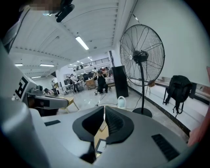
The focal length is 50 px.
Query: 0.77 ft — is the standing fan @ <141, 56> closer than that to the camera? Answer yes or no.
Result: No.
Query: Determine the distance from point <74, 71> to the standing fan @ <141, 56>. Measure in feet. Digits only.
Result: 17.3
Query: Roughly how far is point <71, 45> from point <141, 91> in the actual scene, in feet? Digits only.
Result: 12.6
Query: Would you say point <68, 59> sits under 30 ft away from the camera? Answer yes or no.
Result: Yes.
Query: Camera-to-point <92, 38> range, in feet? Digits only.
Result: 6.6
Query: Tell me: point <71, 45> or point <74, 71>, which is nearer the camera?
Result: point <71, 45>
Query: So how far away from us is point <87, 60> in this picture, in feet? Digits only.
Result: 14.1
